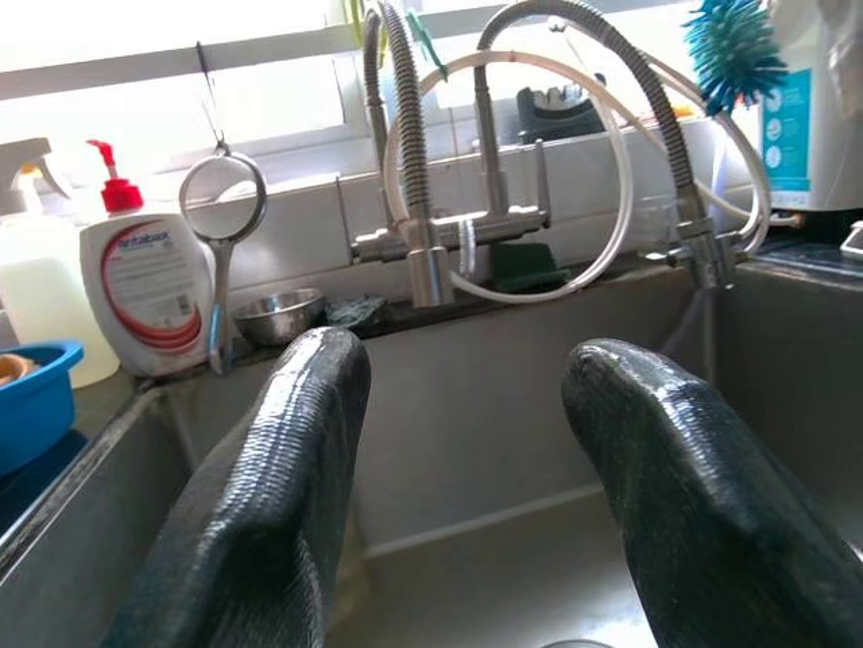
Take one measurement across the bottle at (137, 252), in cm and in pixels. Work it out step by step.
True size: about 19.4 cm
Opposite edges: (96, 142), (181, 369)
Apparent size = sqrt((181 - 96)^2 + (369 - 142)^2) = 242 px
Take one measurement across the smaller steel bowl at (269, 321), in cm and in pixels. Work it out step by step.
True size: about 7.6 cm
Opposite edges: (237, 328), (322, 311)
Apparent size = sqrt((322 - 237)^2 + (328 - 311)^2) = 87 px
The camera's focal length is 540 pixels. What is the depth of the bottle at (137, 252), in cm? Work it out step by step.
Distance from the camera = focal length * true size / apparent size = 540 * 19.4 / 242 = 43.3 cm
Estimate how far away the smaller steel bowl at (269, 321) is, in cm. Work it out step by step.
Distance from the camera = focal length * true size / apparent size = 540 * 7.6 / 87 = 47.2 cm
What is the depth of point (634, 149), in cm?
53.5
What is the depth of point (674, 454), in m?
0.065
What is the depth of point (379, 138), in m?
0.472
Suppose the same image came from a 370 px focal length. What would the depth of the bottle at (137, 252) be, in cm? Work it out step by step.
Distance from the camera = focal length * true size / apparent size = 370 * 19.4 / 242 = 29.7 cm
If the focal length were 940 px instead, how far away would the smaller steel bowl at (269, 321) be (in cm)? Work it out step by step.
Distance from the camera = focal length * true size / apparent size = 940 * 7.6 / 87 = 82.1 cm
